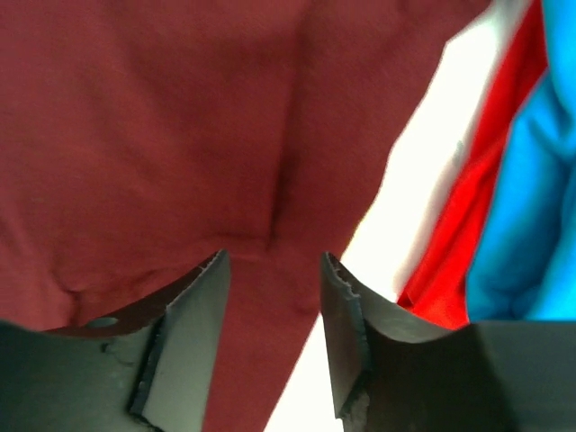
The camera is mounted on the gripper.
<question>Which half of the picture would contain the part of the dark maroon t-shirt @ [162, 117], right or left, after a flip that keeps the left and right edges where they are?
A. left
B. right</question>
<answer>A</answer>
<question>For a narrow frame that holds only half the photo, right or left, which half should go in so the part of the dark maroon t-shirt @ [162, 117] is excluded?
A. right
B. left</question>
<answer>A</answer>
